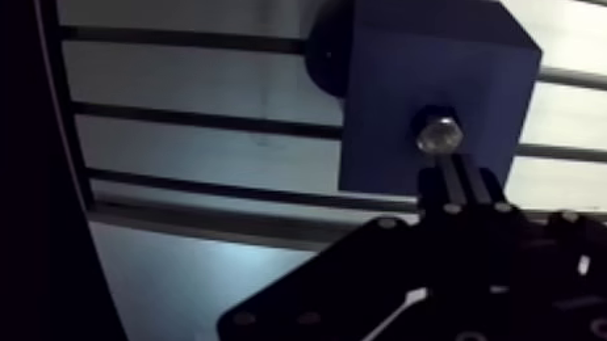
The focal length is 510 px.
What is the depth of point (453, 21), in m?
0.20
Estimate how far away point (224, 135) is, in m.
0.29
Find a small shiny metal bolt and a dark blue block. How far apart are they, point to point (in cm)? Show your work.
Small shiny metal bolt: pixel (440, 137), depth: about 19.7 cm
Dark blue block: pixel (446, 53), depth: about 18.8 cm
Offset in the image plane: about 3.2 cm
Depth offset = 19.7 - 18.8 = 0.9 cm
Distance = sqrt(offset in the image plane^2 + depth offset^2) = sqrt(3.2^2 + 0.9^2) = 3.3 cm
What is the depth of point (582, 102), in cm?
27.7
